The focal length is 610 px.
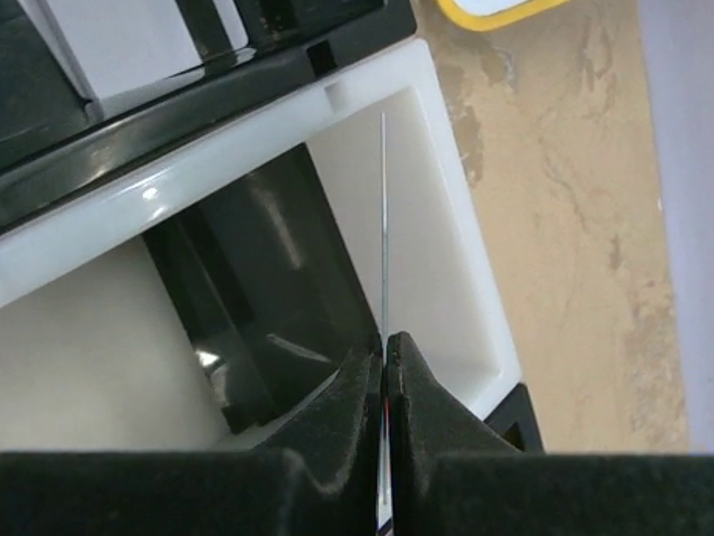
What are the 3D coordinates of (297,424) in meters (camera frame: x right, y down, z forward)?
(-0.009, 0.023, 0.089)

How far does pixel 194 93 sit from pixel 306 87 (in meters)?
0.028

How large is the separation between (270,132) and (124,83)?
7.0cm

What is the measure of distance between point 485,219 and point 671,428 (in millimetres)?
306

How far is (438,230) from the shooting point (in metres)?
0.186

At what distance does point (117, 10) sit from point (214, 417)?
0.136 meters

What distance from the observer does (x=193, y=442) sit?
0.714 ft

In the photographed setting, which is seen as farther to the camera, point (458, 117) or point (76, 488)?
point (458, 117)

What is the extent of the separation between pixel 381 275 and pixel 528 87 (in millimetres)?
162

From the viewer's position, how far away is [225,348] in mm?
207

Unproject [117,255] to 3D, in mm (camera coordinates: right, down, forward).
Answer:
(-75, -4, 195)

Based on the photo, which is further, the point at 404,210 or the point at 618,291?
the point at 618,291

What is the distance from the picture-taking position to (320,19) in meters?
0.172

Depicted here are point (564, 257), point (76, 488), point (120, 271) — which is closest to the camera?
point (76, 488)

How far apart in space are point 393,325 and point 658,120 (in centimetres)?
30.0

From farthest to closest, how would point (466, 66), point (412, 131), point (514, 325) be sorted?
point (514, 325) → point (466, 66) → point (412, 131)

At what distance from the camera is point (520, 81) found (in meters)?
0.316

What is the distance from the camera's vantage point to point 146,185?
0.407 feet

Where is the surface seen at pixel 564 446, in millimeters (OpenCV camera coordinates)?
(133, 115, 383)

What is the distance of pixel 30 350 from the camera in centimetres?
18.3

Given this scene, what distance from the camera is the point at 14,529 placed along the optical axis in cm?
3.3

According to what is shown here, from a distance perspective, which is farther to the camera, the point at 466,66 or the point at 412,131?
the point at 466,66

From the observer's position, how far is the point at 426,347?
0.221 meters
